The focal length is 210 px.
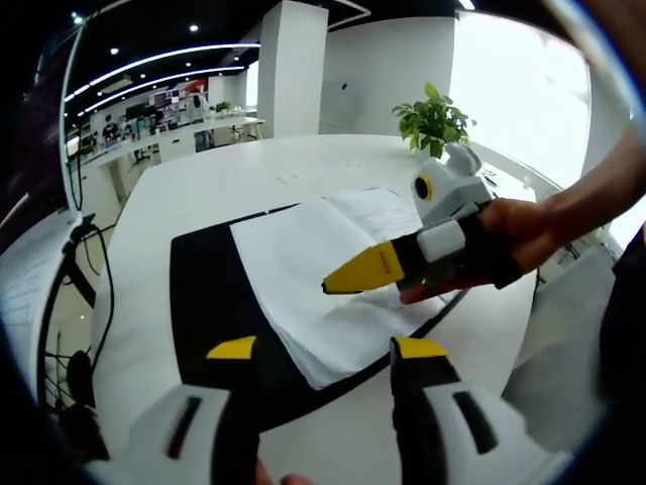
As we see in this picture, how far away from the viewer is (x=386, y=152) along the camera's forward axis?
904 millimetres

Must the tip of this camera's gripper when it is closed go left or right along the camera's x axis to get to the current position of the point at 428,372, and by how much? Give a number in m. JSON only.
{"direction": "right", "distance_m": 0.040}

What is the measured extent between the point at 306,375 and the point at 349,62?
3.77 metres

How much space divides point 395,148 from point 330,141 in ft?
1.19

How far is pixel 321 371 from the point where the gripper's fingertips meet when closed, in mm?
79

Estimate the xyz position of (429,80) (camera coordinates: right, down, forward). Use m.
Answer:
(1.279, -1.998, 1.810)

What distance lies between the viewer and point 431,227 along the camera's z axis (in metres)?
0.14

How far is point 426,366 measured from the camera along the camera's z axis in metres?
0.07

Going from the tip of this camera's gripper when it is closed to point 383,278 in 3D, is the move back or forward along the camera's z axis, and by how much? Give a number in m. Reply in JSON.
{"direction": "forward", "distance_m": 0.032}

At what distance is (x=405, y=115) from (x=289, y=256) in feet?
3.02

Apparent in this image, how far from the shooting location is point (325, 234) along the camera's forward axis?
1.080 ft

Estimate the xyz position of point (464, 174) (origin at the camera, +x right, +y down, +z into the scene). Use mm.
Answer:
(132, -65, 163)

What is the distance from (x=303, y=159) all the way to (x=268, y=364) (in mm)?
642

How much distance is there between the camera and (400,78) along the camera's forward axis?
2064mm

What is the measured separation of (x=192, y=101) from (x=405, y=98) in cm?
386.6

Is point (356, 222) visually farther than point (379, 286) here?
Yes

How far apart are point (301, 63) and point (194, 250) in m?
2.98

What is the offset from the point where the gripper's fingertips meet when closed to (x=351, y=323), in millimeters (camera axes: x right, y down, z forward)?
(24, 26, 95)

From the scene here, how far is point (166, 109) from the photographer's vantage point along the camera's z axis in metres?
2.85

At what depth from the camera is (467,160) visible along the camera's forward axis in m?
0.16

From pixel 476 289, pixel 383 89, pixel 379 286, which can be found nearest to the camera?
pixel 379 286

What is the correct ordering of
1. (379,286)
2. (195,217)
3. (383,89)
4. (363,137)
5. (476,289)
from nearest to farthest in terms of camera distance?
(379,286) → (476,289) → (195,217) → (363,137) → (383,89)

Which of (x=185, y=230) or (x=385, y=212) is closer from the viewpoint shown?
(x=185, y=230)

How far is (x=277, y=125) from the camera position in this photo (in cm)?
248.4

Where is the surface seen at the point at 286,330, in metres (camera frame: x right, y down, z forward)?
(-0.040, 0.089, 0.201)

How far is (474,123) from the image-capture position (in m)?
0.71
